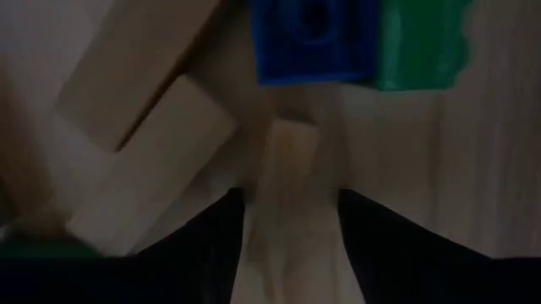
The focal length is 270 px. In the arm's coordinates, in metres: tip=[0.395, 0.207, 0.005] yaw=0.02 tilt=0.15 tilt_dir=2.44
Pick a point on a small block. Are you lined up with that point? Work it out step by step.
Small block: pixel (292, 194)
Spot straight below the gripper: (297, 201)
Error right in the image ≈ -0.002 m
Error up in the image ≈ 0.003 m
Image right, in the arm's axes = (cos(yaw), sin(yaw)) = (cos(0.02), sin(0.02)) = (1.000, 0.020)
Image up, in the arm's axes = (-sin(yaw), cos(yaw)) = (-0.020, 1.000)
Move = error right × image right + error up × image up = -0.002 × (1.000, 0.020) + 0.003 × (-0.020, 1.000) = (-0.002, 0.003) m
Goal = tip + move = (0.395, 0.207) + (-0.002, 0.003) = (0.393, 0.210) m
Distance to move = √((-0.002)² + 0.003²) = 0.004 m
Lined up (within 0.02 m)? 0.004 < 0.02, so yes
